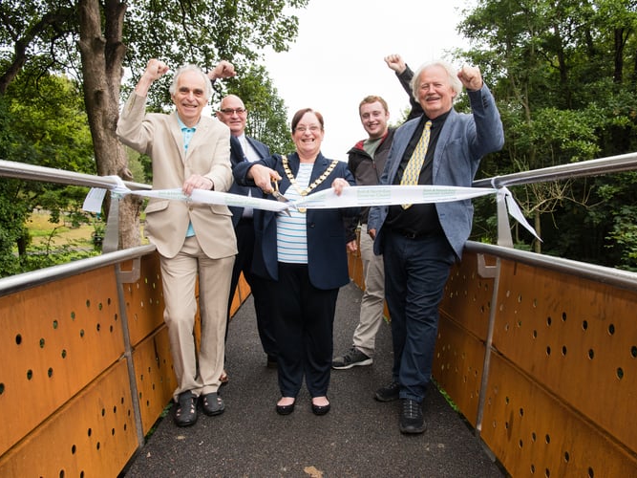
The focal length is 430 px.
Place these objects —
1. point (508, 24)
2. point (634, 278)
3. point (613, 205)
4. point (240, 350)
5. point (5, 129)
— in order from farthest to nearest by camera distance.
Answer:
point (508, 24)
point (613, 205)
point (5, 129)
point (240, 350)
point (634, 278)

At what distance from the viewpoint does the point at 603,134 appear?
61.0 feet

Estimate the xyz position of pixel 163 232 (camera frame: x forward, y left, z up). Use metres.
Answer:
(2.77, 1.00, 0.04)

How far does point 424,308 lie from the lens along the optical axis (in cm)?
282

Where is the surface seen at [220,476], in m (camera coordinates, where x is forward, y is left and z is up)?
(2.28, 0.52, -1.26)

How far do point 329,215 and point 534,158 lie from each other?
64.8 feet

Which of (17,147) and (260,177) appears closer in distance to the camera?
(260,177)

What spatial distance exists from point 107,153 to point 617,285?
997 centimetres

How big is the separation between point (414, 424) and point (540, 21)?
2290 centimetres

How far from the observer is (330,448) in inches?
100

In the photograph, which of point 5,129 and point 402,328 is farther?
point 5,129

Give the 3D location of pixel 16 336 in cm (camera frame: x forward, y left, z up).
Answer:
(154, 108, -35)

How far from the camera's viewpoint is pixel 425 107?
2.90 meters

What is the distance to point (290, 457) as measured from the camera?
2.45 metres

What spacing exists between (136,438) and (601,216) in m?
18.9

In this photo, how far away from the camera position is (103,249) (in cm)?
237

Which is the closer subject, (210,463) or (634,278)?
(634,278)

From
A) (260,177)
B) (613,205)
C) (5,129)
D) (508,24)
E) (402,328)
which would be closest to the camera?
(260,177)

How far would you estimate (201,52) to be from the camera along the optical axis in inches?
527

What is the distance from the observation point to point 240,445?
2579mm

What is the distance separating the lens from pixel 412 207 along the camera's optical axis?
2.84 meters

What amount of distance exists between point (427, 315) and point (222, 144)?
1.82 metres

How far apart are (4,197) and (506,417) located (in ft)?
38.2
